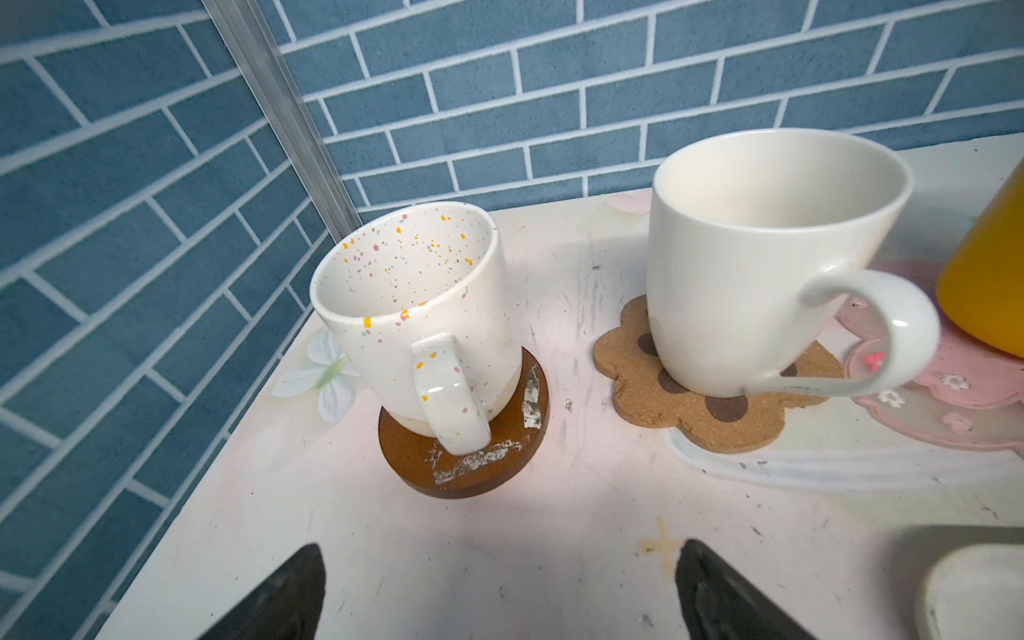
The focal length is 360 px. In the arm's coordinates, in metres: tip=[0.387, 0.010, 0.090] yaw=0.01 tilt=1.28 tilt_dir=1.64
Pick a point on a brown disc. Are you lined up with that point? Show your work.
Brown disc: at (471, 465)
Spot straight below the gripper: (536, 615)
Offset right in the picture ≈ -0.029 m
Offset up in the picture ≈ 0.060 m
Picture right, in the arm's axes = (cos(yaw), sin(yaw)) = (cos(0.01), sin(0.01)) = (1.000, 0.010)
Picture up, in the arm's axes = (-sin(yaw), cos(yaw)) = (-0.010, 1.000)
Move = offset right * picture right + offset up * picture up = -0.029 * (1.000, 0.010) + 0.060 * (-0.010, 1.000) = (-0.030, 0.060) m
New position = tip + move = (0.387, 0.010) + (-0.030, 0.060) = (0.357, 0.070) m
Distance to move = sqrt((-0.030)^2 + 0.060^2) = 0.067 m
Lined up (within 0.02 m)? 0.067 >= 0.02, so no
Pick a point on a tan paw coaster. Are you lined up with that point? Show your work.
Tan paw coaster: at (653, 399)
Spot straight below the gripper: (536, 615)
Offset right in the picture ≈ 0.073 m
Offset up in the picture ≈ 0.090 m
Picture right, in the arm's axes = (cos(yaw), sin(yaw)) = (cos(0.01), sin(0.01)) = (1.000, 0.010)
Picture up, in the arm's axes = (-sin(yaw), cos(yaw)) = (-0.010, 1.000)
Move = offset right * picture right + offset up * picture up = 0.073 * (1.000, 0.010) + 0.090 * (-0.010, 1.000) = (0.072, 0.091) m
New position = tip + move = (0.387, 0.010) + (0.072, 0.091) = (0.459, 0.101) m
Distance to move = sqrt(0.072^2 + 0.091^2) = 0.116 m
Lined up (within 0.02 m)? 0.116 >= 0.02, so no
